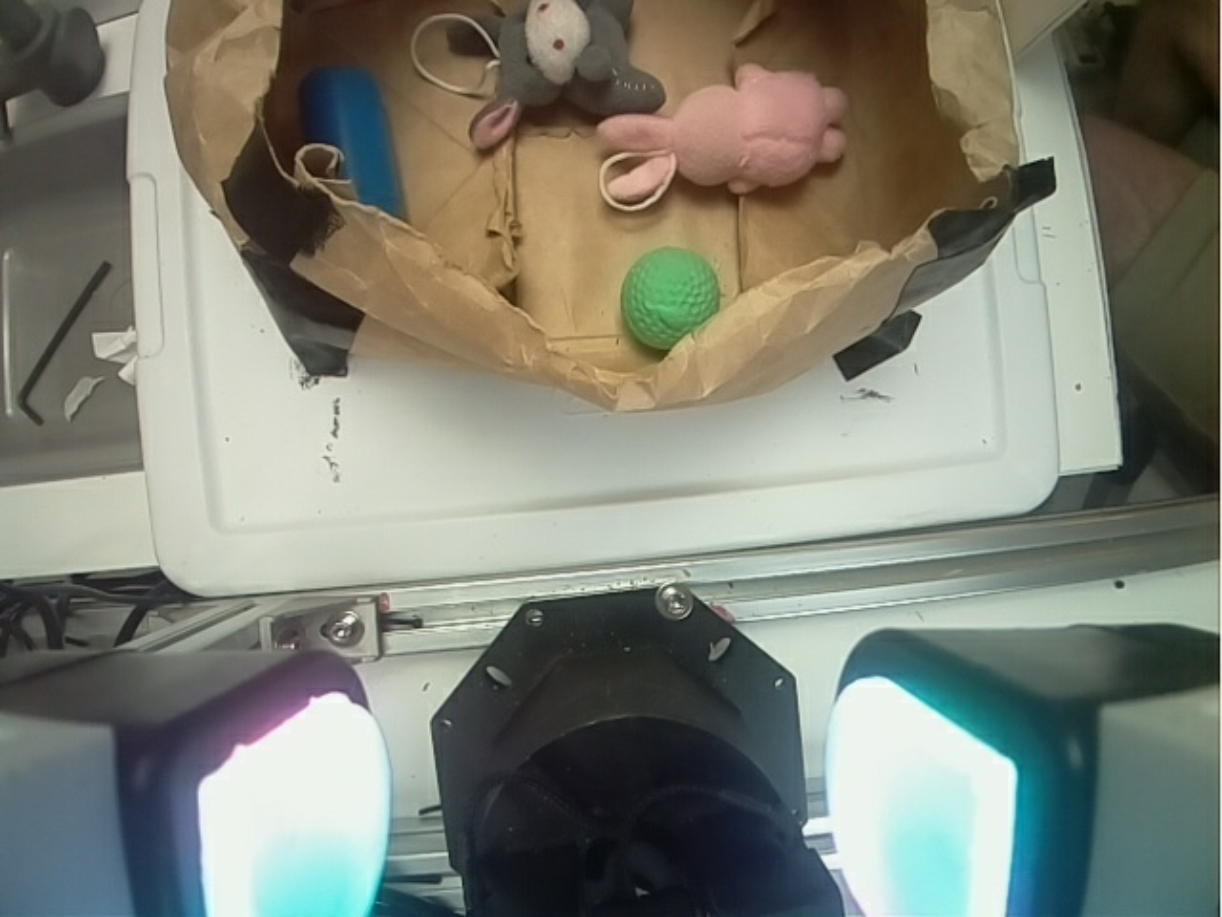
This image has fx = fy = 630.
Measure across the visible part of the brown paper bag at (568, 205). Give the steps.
True size: about 21.3 cm
Edge pixels: (210, 205), (1026, 205)
Size in pixels = 1026 - 210 = 816 px
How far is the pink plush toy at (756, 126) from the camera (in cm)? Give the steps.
True size: about 9.7 cm
Edge pixels: (612, 157), (845, 108)
Size in pixels = sqrt((845 - 612)^2 + (157 - 108)^2) = 238 px
Distance = focal length * true size / size in pixels = 630 * 9.7 / 238 = 25.7 cm
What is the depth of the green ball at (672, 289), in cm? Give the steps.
True size: about 4.1 cm
Edge pixels: (627, 324), (708, 263)
Size in pixels = sqrt((708 - 627)^2 + (324 - 263)^2) = 101 px
Distance = focal length * true size / size in pixels = 630 * 4.1 / 101 = 25.6 cm
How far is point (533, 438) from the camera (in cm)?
29.1
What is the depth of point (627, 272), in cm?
27.8
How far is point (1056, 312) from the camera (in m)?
0.289
